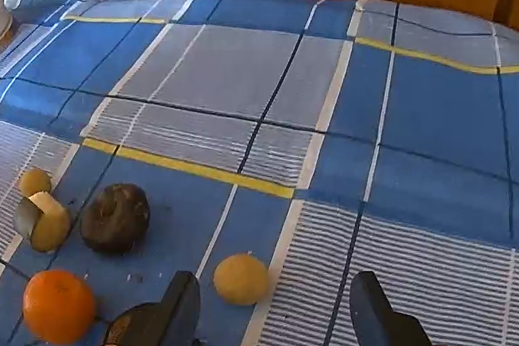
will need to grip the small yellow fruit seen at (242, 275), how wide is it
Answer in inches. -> 1.1 in
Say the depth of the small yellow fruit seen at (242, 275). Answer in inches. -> 7.1 in
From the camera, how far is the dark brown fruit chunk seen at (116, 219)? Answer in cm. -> 20.1 cm
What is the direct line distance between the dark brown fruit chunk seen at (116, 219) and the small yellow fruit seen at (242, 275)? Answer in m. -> 0.078 m
